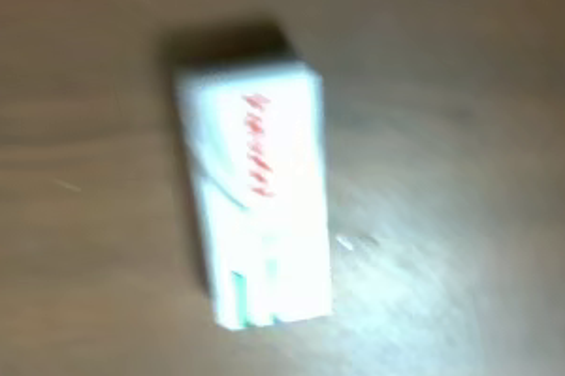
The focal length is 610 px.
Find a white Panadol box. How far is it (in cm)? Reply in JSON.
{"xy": [251, 102], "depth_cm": 24.4}
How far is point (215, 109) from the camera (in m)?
0.243
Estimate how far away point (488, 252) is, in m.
0.328
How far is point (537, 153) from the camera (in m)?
0.304
